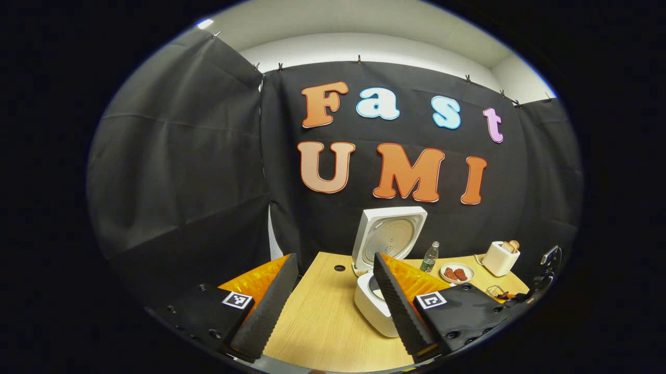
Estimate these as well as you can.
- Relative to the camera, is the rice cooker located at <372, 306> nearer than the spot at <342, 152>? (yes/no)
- Yes.
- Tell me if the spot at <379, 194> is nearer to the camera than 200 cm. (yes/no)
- Yes.
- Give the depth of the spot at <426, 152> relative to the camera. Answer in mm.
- Looks like 725 mm.
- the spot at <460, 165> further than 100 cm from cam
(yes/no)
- No.
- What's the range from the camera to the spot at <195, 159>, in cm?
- The depth is 47.3 cm.
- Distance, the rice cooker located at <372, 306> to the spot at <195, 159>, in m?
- I get 0.818 m.
